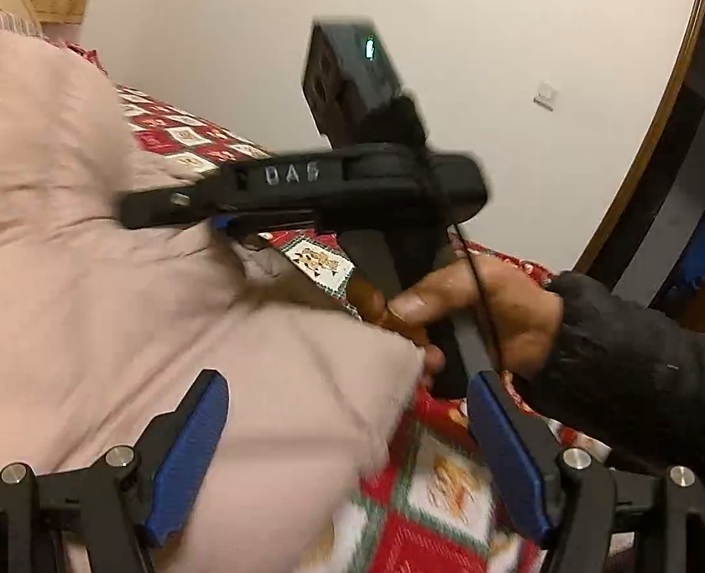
which farther the spot at pixel <417, 528> vs the spot at pixel <113, 468>	The spot at pixel <417, 528>
the spot at pixel <236, 5> / the spot at pixel <113, 468> distance	67 inches
measured distance the spot at pixel <651, 53> to the spot at pixel <308, 14>	50 inches
3D dist the spot at pixel <452, 485> to the spot at pixel <489, 126>	50 inches
the spot at pixel <236, 5> observed depth	50 inches
depth of the spot at pixel <489, 126>	49 inches
the spot at pixel <452, 485> vs the spot at pixel <651, 53> nearer	The spot at pixel <452, 485>
